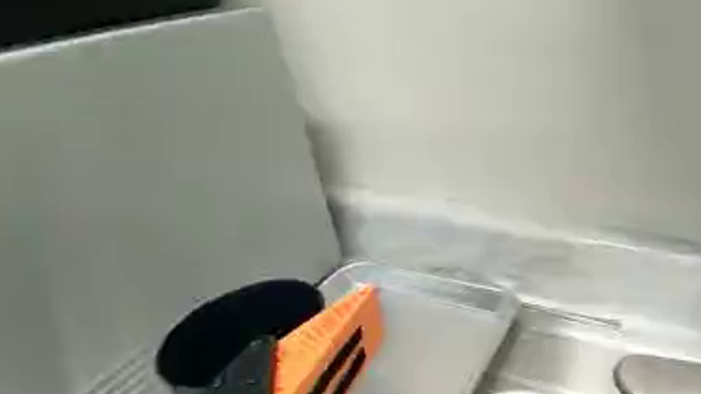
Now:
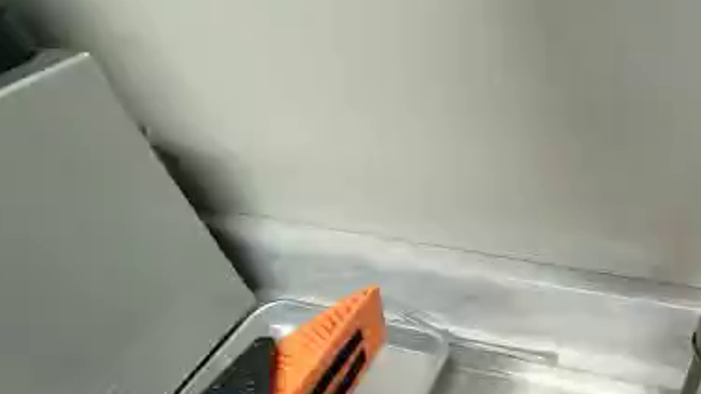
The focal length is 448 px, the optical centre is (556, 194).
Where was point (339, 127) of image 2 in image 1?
[445, 92]
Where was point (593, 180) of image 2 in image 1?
[666, 136]
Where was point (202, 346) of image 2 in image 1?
hidden
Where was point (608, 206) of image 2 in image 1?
[678, 163]
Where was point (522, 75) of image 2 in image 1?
[613, 36]
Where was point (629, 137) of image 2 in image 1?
out of view
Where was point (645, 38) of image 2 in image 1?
out of view
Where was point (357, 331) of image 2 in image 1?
on the gripper
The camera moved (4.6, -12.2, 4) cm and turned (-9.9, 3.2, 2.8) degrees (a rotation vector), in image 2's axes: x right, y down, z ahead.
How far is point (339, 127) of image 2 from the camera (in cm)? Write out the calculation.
Same point in image 1: (445, 92)
Lens distortion: small
Corrected for the turn = (445, 92) rotated by (9.9, -3.2, -2.8) degrees = (404, 11)
Shift in y = 11 - 127 = -116 px
Pixels from centre = 11 - 194 = -183 px
Depth = (focal length × move down - pixels from centre × move ahead) / shift = (448 × (-12.2) - (-183) × 4) / (-116) = (-5465.6 - (-732)) / (-116) = -4733.6 / (-116) = 40.8 cm
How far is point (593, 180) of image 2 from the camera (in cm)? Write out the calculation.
Same point in image 1: (666, 136)
Lens distortion: small
Corrected for the turn = (666, 136) rotated by (9.9, -3.2, -2.8) degrees = (639, 51)
Shift in y = 51 - 180 = -129 px
Pixels from centre = 51 - 194 = -143 px
Depth = (focal length × move down - pixels from centre × move ahead) / shift = (448 × (-12.2) - (-143) × 4) / (-129) = (-5465.6 - (-572)) / (-129) = -4893.6 / (-129) = 37.9 cm
